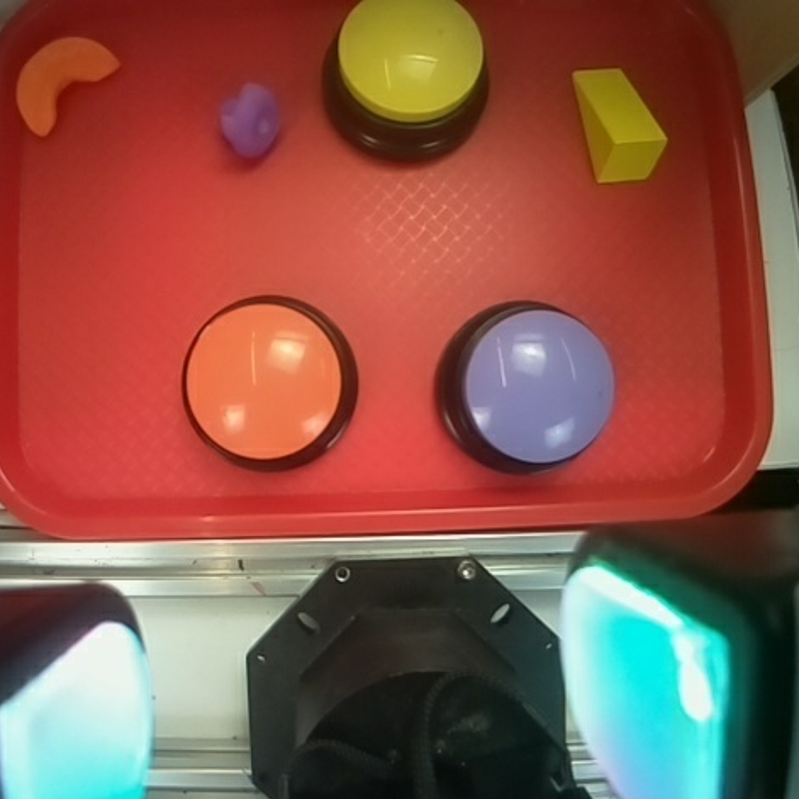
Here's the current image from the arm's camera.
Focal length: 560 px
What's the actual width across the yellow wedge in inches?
That'd be about 1.3 in.
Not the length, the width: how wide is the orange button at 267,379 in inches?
Somewhere near 3.1 in.
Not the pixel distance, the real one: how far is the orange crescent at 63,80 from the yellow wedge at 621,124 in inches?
Approximately 11.4 in.
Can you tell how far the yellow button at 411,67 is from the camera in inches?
Roughly 10.0 in from the viewpoint.
